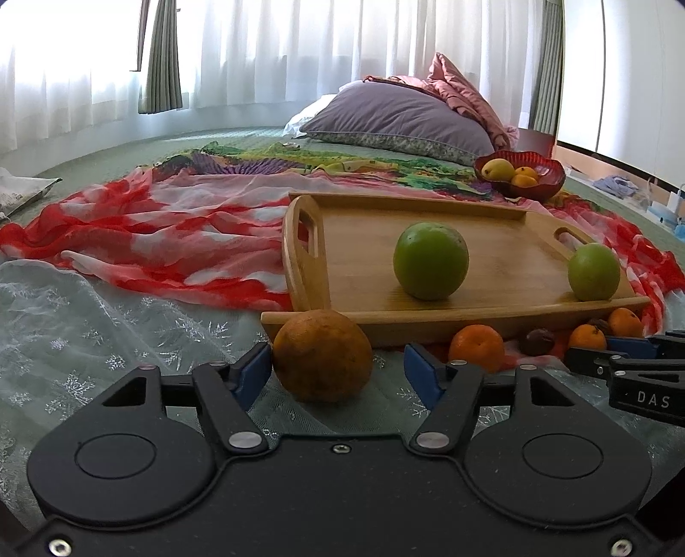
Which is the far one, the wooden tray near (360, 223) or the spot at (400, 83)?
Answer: That's the spot at (400, 83).
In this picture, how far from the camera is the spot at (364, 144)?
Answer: Depth: 100.4 centimetres.
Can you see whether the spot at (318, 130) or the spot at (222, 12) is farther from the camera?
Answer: That's the spot at (222, 12).
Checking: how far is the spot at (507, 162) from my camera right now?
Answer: Approximately 60.2 centimetres.
